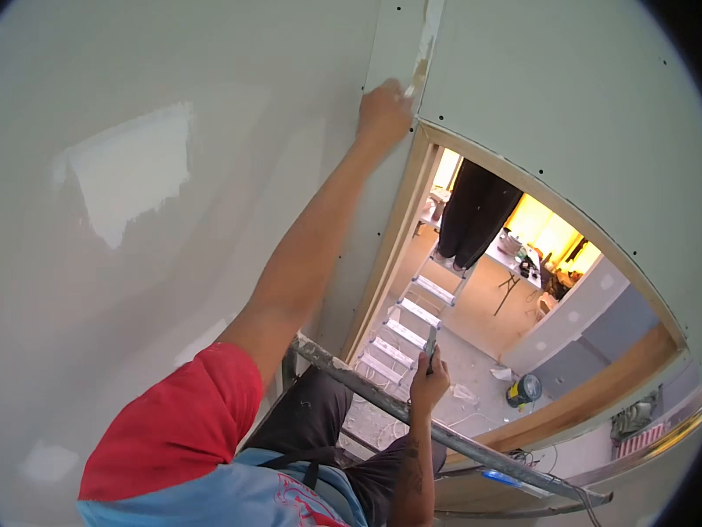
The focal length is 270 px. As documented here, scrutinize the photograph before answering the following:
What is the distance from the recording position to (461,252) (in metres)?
1.357

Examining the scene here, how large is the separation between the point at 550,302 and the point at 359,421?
196.9 cm

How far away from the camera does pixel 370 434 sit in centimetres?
162.3

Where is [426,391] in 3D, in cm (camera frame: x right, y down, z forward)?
(14.9, 24.1, 46.2)

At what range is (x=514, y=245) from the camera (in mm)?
2169

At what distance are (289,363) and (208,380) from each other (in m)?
0.509

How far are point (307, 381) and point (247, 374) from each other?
0.471 m

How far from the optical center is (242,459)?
395 mm

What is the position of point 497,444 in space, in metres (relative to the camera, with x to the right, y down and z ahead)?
(0.521, 0.604, 0.671)

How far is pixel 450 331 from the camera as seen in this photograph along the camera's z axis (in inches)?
91.10

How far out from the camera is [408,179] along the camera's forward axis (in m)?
0.447

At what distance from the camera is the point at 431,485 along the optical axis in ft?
1.122

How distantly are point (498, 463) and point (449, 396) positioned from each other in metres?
1.596

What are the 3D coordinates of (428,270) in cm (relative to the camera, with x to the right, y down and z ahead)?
(69.7, 5.8, 235.3)

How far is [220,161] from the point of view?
259mm

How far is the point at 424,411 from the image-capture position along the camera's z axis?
0.443m

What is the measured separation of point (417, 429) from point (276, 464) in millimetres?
277
